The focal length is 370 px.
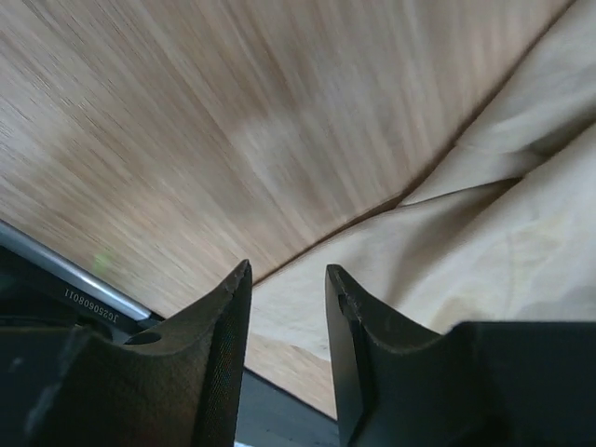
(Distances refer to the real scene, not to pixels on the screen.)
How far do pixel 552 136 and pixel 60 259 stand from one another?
21.8cm

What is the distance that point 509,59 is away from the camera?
12.1 centimetres

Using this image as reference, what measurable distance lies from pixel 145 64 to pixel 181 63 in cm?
1.0

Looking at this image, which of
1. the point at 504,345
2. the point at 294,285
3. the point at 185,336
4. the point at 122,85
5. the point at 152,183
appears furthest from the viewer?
the point at 294,285

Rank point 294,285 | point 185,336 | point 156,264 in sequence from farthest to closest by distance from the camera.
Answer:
point 294,285, point 156,264, point 185,336

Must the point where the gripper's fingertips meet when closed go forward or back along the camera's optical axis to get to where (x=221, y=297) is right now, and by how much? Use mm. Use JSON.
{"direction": "back", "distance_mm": 44}

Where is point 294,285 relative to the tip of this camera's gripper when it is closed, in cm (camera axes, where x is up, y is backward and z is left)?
(-1.5, -5.2, -0.1)

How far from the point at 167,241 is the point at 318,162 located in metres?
0.078

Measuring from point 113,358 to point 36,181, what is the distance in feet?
0.406

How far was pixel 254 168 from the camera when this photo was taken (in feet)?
0.463

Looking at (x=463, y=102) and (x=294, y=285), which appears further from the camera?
(x=294, y=285)

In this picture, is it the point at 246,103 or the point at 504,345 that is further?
the point at 246,103

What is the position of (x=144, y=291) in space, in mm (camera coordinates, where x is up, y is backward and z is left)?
(-35, -190, 81)

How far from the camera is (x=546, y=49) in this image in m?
0.120

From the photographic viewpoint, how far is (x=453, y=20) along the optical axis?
110 millimetres

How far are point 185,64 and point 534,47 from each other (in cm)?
11.2

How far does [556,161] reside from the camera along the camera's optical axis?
156 mm

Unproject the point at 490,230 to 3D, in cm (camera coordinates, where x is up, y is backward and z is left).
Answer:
(-0.3, -18.8, -9.9)

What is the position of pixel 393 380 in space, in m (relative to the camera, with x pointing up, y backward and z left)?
(-0.023, -0.054, -0.014)

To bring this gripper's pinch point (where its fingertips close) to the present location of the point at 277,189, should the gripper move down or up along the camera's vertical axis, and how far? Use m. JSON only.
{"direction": "up", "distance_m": 0.033}

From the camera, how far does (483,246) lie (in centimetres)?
19.7

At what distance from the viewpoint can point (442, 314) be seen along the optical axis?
0.246 metres

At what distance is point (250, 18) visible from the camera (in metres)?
0.103

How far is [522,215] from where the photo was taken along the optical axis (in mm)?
181

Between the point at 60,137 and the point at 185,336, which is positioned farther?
the point at 60,137

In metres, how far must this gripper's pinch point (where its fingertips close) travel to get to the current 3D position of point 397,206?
0.058

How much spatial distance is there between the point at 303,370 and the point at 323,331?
0.063m
